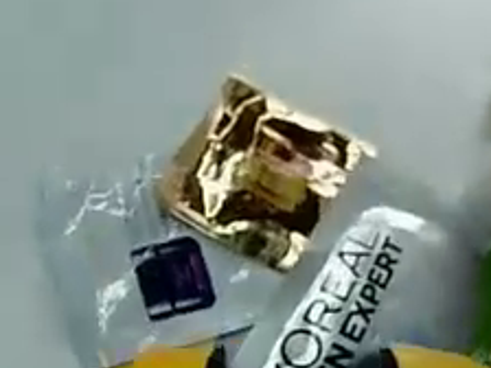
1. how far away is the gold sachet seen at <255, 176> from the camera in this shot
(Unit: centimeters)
16cm
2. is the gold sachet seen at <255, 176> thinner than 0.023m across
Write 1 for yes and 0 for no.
0
